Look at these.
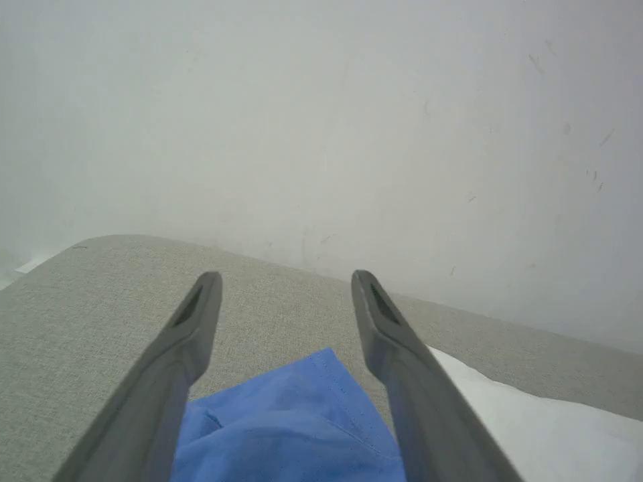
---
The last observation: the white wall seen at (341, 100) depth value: 0.47 m
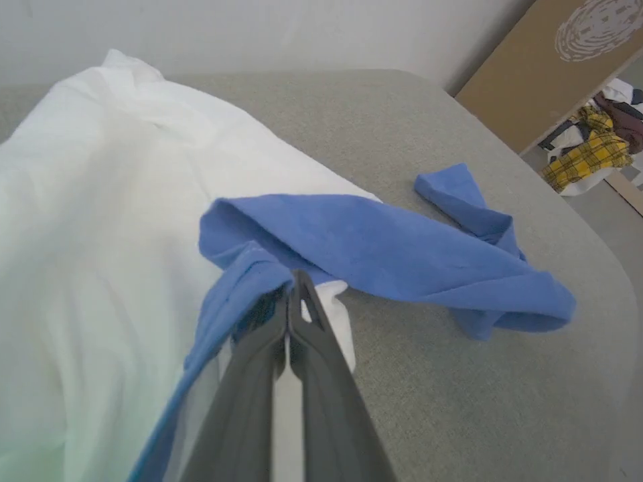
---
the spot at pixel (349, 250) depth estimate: 0.18 m
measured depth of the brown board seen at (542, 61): 0.79 m
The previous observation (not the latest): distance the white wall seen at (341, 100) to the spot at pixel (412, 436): 0.47 m
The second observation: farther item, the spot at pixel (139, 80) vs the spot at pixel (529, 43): the spot at pixel (529, 43)
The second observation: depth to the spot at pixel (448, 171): 0.32 m
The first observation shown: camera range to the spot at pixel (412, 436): 0.06 m
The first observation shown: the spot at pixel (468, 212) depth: 0.55 m
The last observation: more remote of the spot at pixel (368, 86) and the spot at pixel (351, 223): the spot at pixel (368, 86)
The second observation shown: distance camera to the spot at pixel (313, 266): 0.17 m
